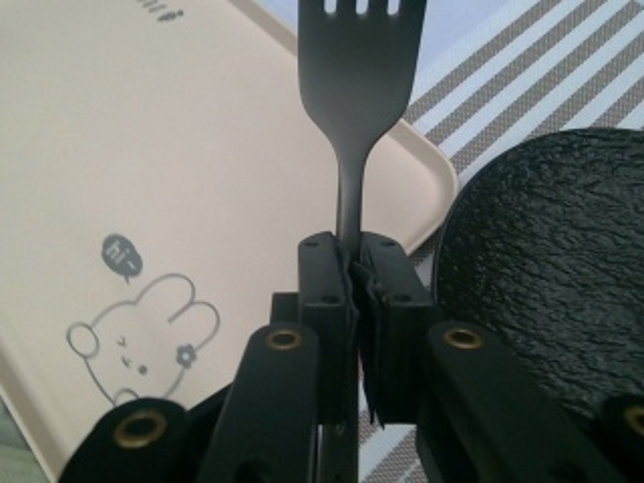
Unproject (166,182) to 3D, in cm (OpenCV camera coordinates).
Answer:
(-9.8, -3.7, 27.2)

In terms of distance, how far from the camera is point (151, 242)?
0.26 m

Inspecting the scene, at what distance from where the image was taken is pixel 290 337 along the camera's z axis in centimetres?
7.3

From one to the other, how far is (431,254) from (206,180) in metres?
0.14

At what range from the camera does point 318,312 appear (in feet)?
0.26

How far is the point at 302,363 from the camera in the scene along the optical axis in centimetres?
6.6

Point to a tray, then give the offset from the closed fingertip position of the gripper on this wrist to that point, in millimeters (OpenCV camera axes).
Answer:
[33,159], offset (-195, -60, 166)

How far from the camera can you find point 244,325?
23.9 centimetres

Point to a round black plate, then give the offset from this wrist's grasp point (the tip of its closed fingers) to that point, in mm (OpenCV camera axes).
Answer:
(606, 262), offset (150, 5, 130)

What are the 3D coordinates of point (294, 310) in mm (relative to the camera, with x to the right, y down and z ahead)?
(-6, 14, 88)

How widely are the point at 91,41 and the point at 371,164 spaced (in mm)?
229

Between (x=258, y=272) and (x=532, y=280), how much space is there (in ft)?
0.49

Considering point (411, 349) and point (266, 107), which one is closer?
point (411, 349)

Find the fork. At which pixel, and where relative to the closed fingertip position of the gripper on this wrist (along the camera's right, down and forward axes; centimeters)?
(355,91), offset (0.2, -4.0, -1.5)

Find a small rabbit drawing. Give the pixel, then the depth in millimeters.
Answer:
(145,333), 237 millimeters

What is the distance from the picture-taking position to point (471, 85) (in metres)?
0.30

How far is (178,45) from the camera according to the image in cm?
31.3

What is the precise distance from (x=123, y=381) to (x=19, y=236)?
115mm

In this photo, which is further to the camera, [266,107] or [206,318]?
[266,107]

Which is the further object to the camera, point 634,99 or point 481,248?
point 634,99

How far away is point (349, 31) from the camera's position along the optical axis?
95mm
